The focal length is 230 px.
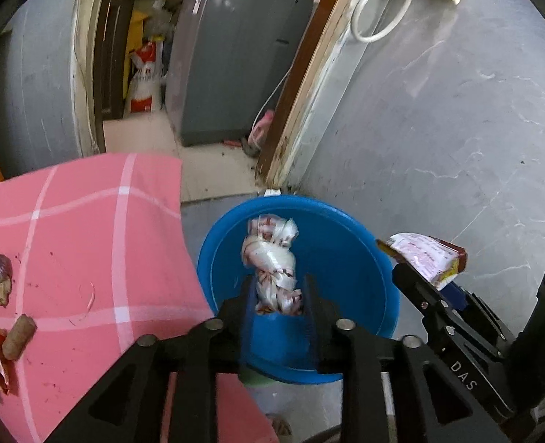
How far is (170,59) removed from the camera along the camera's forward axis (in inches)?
34.88

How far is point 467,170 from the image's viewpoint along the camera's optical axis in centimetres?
37.3

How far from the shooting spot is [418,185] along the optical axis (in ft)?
1.650

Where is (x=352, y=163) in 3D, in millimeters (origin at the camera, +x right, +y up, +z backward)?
(264, 194, -697)

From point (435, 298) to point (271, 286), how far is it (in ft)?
0.321

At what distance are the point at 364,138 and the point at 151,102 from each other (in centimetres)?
120.3

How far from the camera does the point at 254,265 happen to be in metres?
0.122

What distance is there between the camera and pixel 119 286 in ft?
0.365

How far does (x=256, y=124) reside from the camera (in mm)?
1011

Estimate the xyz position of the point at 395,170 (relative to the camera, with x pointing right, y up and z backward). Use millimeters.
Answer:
(348, 145, -559)

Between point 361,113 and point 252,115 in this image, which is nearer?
point 361,113

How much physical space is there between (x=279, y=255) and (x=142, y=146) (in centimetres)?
106.8

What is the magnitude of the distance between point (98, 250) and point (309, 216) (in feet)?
0.928

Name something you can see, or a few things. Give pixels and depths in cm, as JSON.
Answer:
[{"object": "blue basin", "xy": [353, 256], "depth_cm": 32.6}, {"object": "knotted plastic bag", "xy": [272, 256], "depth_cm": 11.9}]

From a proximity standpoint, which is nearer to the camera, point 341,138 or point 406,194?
point 406,194

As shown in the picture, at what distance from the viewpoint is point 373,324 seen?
0.815ft

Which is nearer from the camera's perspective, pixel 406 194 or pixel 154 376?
pixel 154 376

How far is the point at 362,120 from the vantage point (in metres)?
0.619
